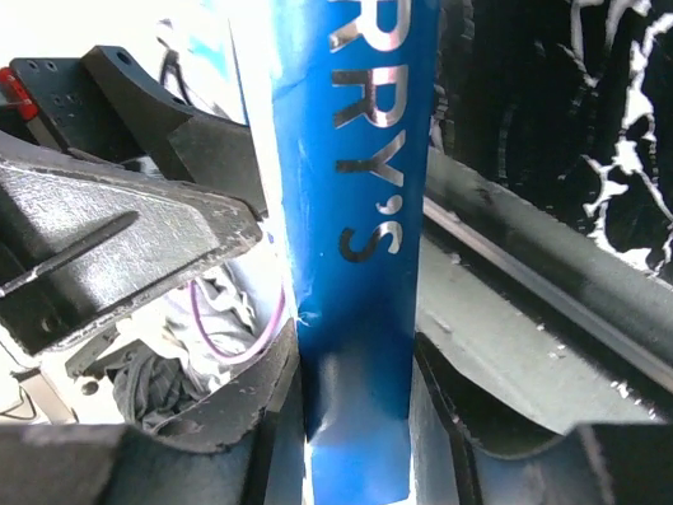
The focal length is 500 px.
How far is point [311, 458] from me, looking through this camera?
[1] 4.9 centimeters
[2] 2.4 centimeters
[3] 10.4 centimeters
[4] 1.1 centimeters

3

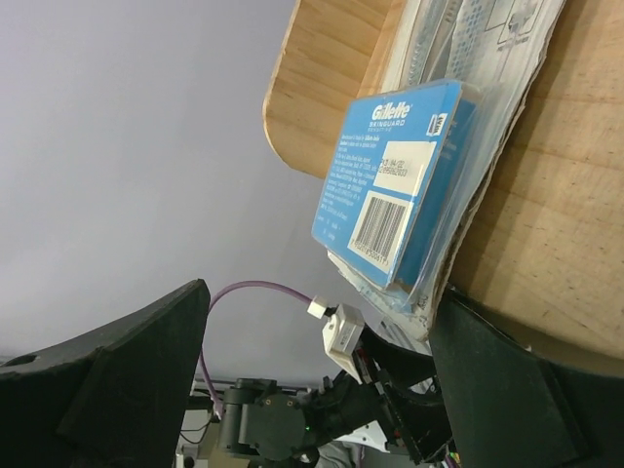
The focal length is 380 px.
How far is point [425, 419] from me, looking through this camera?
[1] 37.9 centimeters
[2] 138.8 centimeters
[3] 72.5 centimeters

1

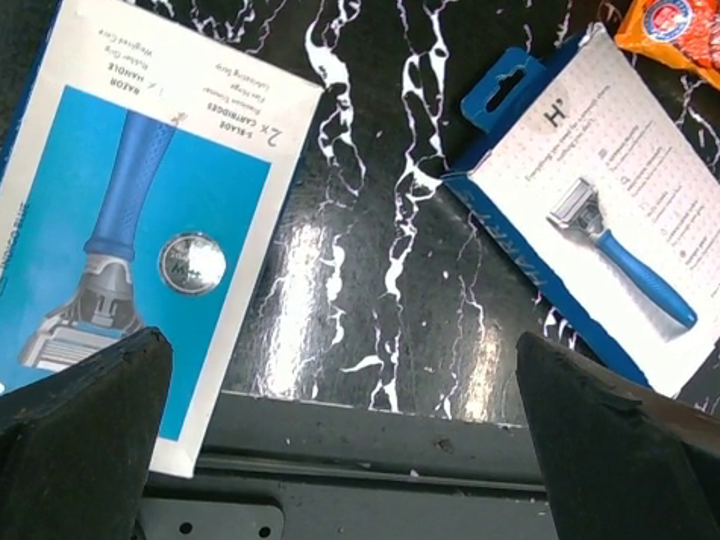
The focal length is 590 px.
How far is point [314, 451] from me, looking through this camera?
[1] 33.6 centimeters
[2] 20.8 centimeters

1

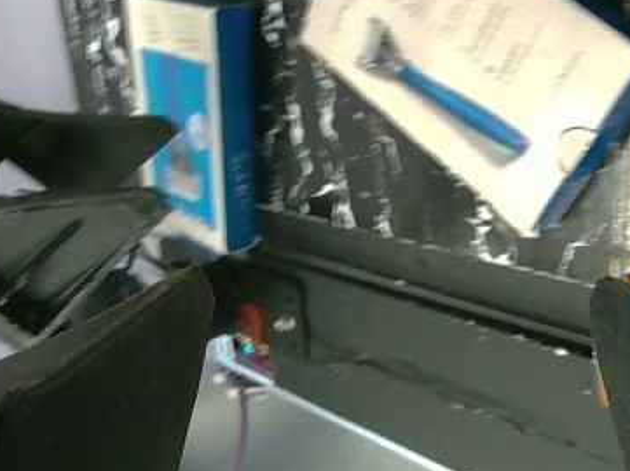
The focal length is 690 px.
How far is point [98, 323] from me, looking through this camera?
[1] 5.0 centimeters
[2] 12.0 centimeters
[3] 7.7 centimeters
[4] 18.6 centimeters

2

